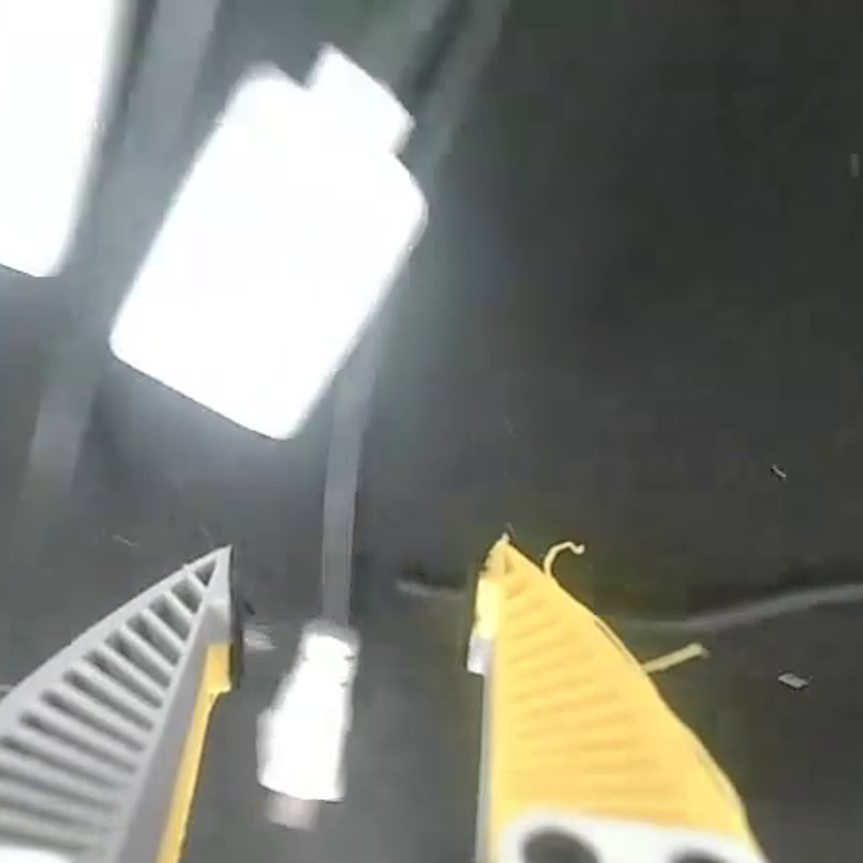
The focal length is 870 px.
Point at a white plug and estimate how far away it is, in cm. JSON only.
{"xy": [270, 248], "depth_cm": 13.2}
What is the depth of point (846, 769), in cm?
22.8
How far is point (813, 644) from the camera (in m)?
0.206
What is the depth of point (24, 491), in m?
0.173
